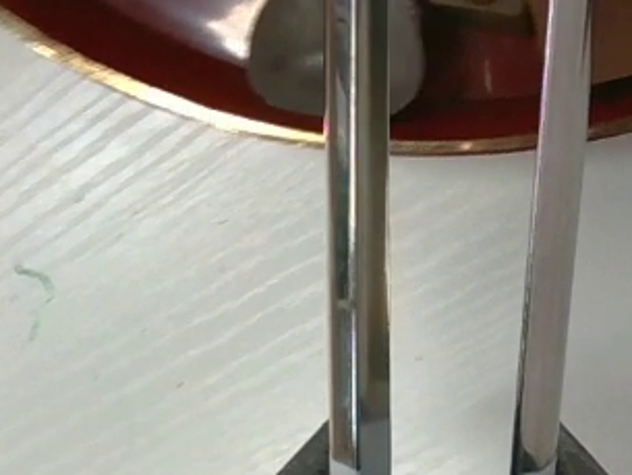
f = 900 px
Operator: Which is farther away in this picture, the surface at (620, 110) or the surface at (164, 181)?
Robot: The surface at (164, 181).
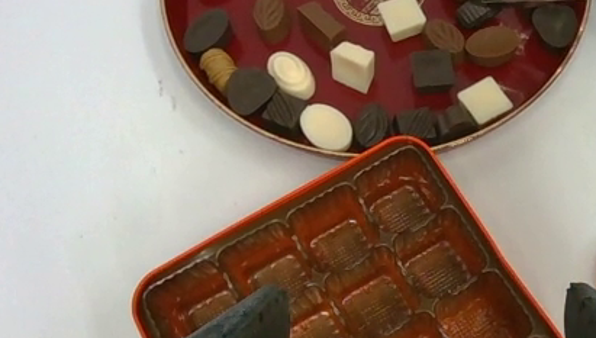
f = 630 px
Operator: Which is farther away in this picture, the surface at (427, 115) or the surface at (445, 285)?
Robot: The surface at (427, 115).
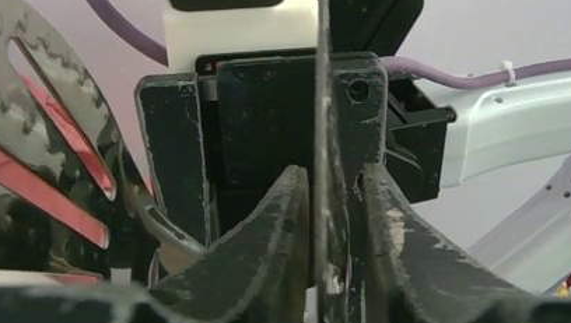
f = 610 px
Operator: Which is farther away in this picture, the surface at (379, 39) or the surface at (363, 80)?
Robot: The surface at (379, 39).
